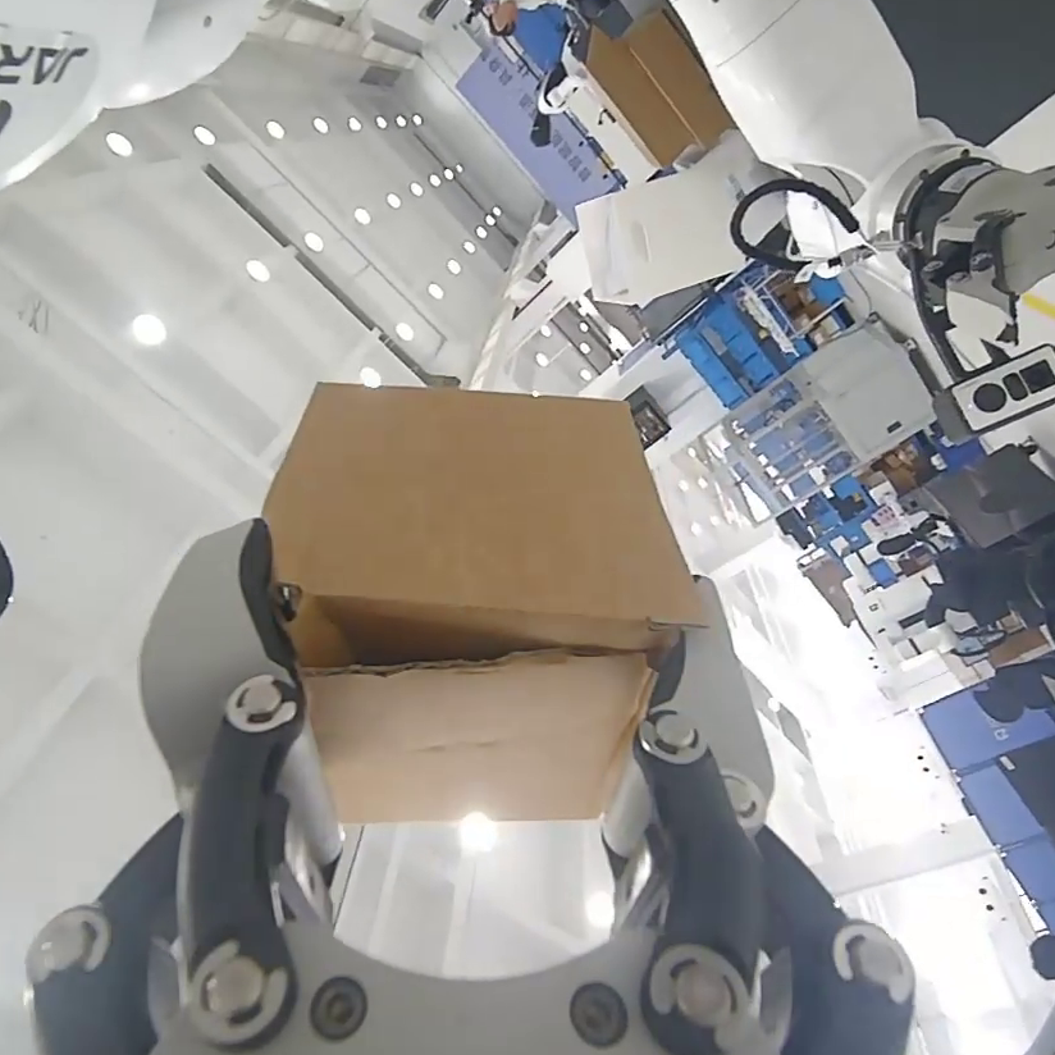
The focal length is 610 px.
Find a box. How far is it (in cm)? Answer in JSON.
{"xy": [483, 562], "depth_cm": 11.4}
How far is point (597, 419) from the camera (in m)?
0.148
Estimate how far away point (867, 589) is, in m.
4.618
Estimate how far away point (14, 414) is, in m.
6.239
